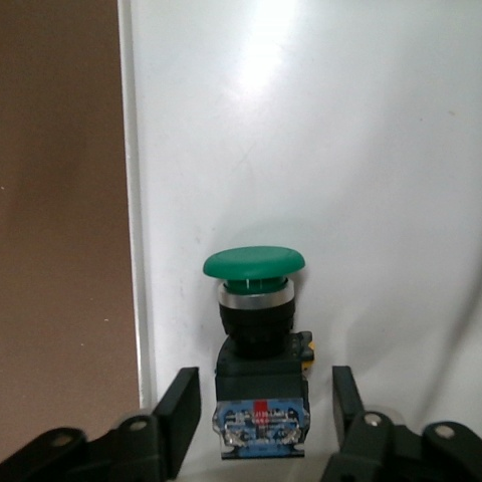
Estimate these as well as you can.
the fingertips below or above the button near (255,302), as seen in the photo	Below
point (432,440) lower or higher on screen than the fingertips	Lower
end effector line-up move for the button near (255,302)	Left by 0.1 inches; up by 1.6 inches
